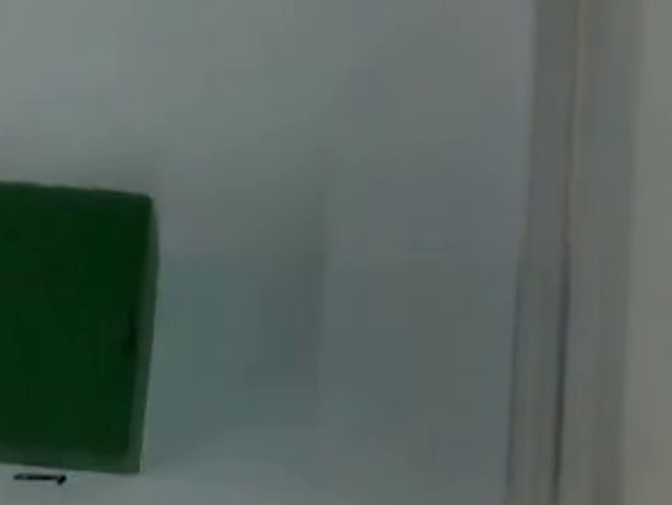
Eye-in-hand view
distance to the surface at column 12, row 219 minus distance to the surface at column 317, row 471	-4.2 cm.
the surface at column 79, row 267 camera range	25.9 cm.
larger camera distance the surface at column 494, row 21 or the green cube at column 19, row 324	The surface at column 494, row 21.
